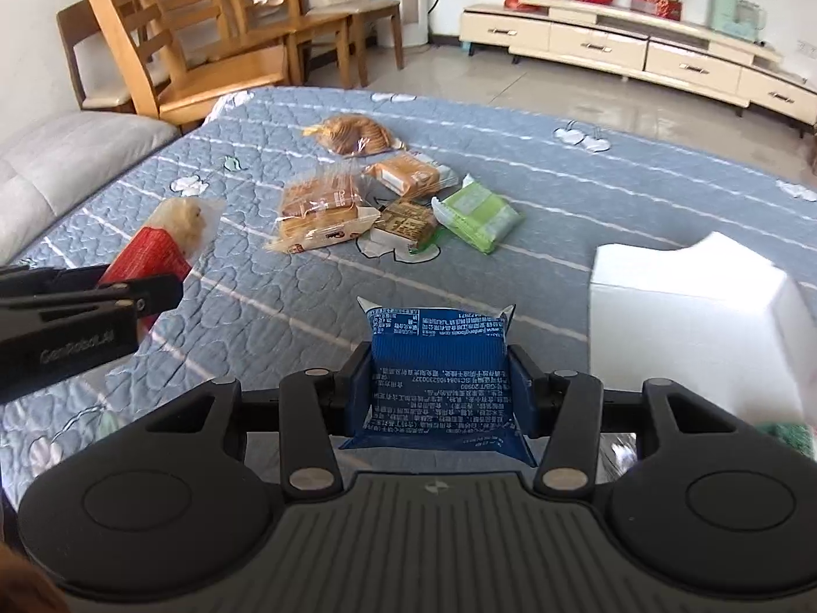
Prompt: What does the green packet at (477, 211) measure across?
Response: 52 millimeters

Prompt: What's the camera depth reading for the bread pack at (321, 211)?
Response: 314 millimeters

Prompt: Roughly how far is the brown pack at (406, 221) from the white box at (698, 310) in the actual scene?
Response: 213 millimeters

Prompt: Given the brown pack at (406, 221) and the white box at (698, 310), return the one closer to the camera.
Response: The white box

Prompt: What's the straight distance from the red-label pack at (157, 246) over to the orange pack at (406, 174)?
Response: 192 millimeters

